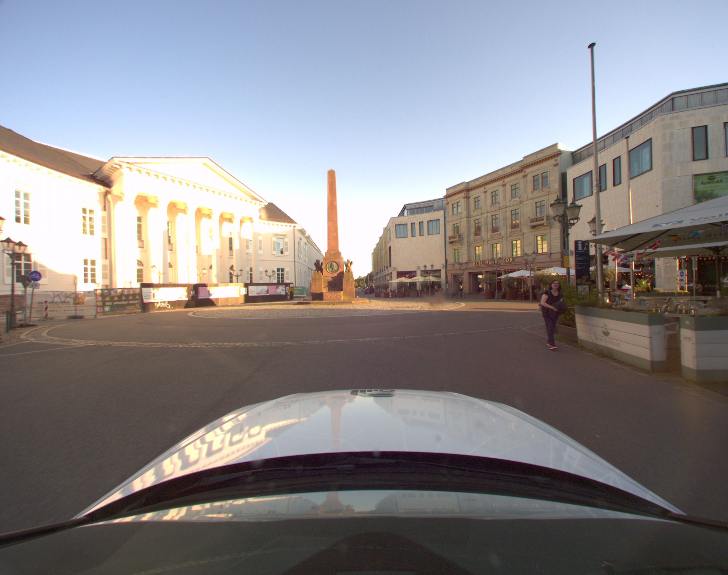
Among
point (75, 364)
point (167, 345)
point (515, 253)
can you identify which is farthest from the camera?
point (515, 253)

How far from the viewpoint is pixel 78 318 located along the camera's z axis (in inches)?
733

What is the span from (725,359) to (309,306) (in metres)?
18.8

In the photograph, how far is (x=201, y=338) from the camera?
8730 millimetres

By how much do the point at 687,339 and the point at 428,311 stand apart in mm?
11162

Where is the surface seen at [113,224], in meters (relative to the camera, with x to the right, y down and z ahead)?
(-28.14, -6.68, 30.02)

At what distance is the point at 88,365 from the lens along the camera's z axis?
227 inches

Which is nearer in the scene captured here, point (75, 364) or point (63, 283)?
point (75, 364)

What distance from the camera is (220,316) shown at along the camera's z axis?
51.8 feet

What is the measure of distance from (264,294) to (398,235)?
25.7 m

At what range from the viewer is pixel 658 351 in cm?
574

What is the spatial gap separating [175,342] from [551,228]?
36.7 meters

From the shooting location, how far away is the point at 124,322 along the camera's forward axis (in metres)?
14.8

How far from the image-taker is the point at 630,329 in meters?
5.07

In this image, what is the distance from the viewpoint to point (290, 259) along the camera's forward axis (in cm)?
4868

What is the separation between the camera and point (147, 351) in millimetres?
7031

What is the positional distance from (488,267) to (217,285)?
35149 millimetres

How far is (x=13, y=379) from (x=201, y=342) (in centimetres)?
343

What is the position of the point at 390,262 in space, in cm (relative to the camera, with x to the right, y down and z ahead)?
(419, -463, 5418)

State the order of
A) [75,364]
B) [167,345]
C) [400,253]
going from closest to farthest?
[75,364] → [167,345] → [400,253]

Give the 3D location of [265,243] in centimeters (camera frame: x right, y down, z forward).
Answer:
(-1762, -712, 4634)

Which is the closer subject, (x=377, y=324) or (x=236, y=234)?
(x=377, y=324)

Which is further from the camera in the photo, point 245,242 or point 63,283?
point 245,242
